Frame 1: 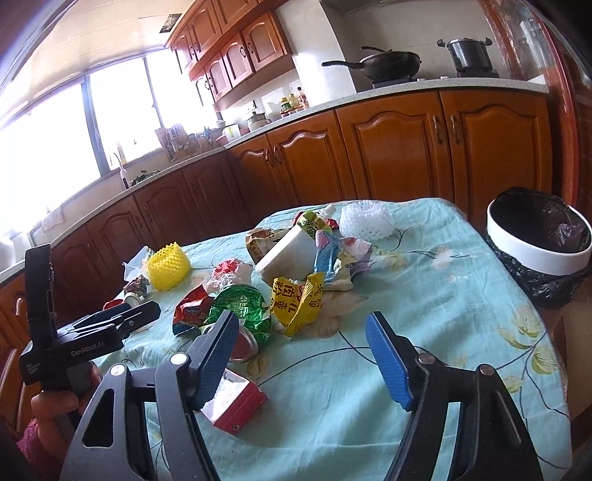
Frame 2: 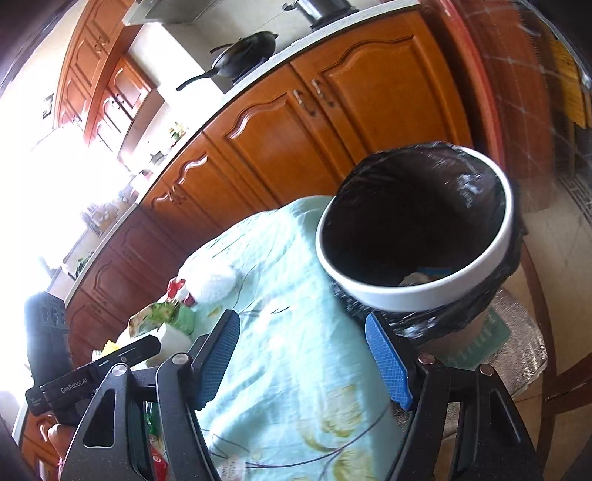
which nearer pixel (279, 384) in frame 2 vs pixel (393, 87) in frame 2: pixel (279, 384) in frame 2
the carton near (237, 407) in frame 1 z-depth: 14.2 centimeters
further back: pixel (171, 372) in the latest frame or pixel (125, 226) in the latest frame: pixel (125, 226) in the latest frame
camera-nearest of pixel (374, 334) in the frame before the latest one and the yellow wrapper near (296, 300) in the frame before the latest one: pixel (374, 334) in the frame before the latest one
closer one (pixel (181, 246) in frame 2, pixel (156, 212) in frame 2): pixel (156, 212) in frame 2
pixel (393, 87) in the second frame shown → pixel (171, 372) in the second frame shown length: 78.2 centimeters
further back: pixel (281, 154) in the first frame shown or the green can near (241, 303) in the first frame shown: pixel (281, 154) in the first frame shown
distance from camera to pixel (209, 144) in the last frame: 83.2 centimeters
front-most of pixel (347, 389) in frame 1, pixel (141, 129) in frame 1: pixel (347, 389) in frame 1
